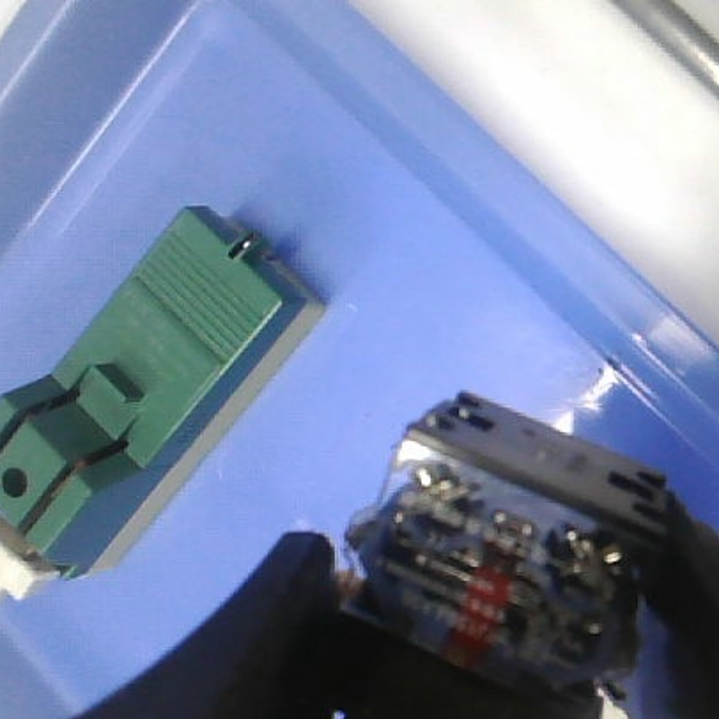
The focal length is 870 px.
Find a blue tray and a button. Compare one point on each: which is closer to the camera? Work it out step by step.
Blue tray: at (454, 264), depth ≈ 26.6 cm
Button: at (496, 567), depth ≈ 10.8 cm
Comparison: 10.8 < 26.6
Closer to the camera: button
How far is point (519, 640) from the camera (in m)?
0.11
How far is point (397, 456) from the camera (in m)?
0.11
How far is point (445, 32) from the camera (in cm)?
26.8
